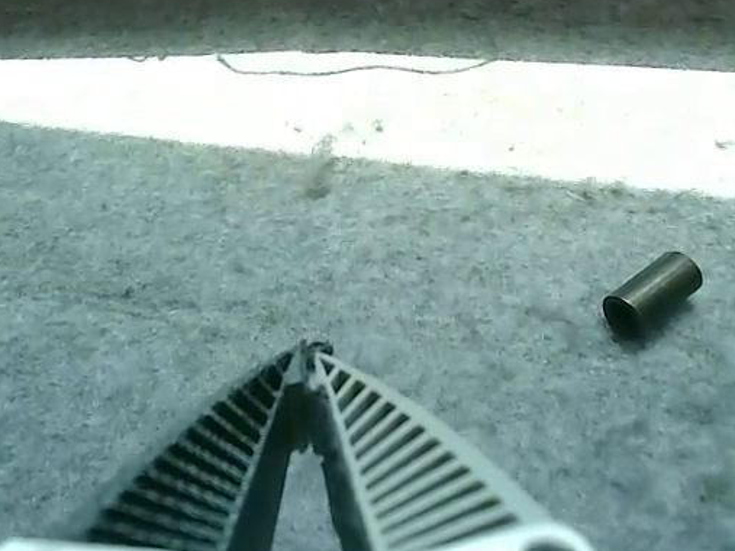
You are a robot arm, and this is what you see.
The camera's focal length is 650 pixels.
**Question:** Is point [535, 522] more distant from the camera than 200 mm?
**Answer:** no

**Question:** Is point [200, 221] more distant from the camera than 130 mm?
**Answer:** yes

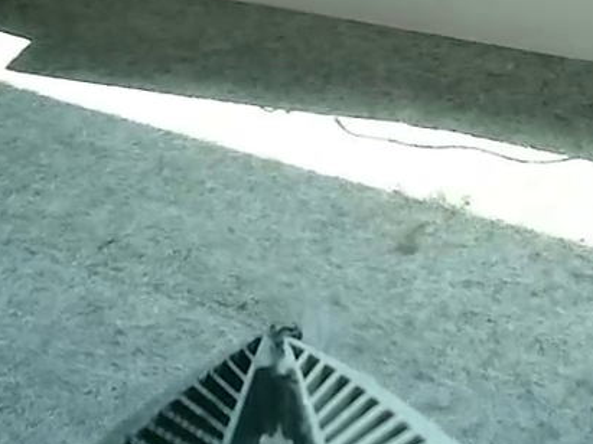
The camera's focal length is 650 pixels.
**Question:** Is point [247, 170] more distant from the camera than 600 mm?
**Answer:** no

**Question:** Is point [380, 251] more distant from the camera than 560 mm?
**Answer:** no

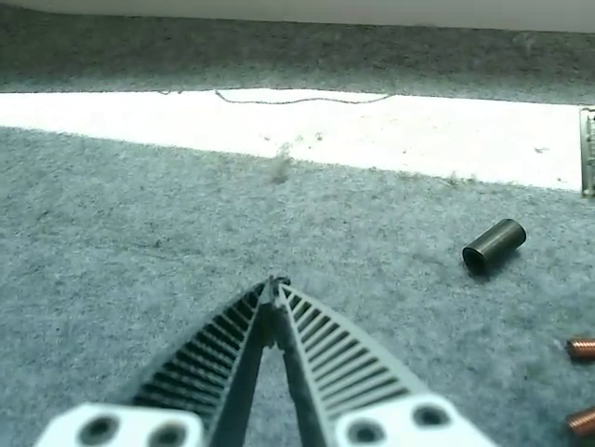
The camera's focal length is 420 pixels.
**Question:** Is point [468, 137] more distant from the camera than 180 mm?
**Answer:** yes

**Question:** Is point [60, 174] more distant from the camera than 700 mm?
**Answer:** no

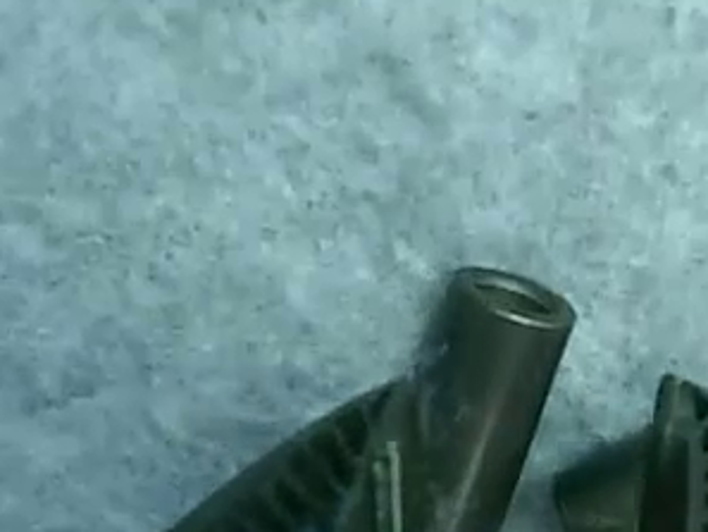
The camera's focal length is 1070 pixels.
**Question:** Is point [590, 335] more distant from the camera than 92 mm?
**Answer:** yes

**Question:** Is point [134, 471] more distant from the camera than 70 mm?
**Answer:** yes

